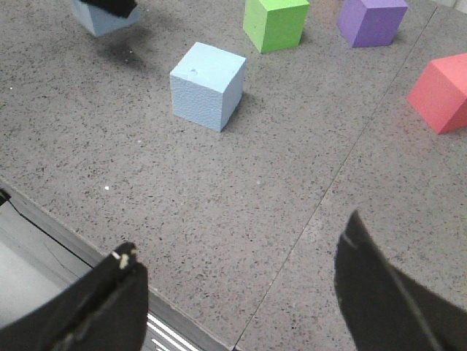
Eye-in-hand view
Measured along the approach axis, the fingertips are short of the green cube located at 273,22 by 39 centimeters.
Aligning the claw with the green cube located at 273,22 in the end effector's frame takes 5 centimeters right and 8 centimeters up.
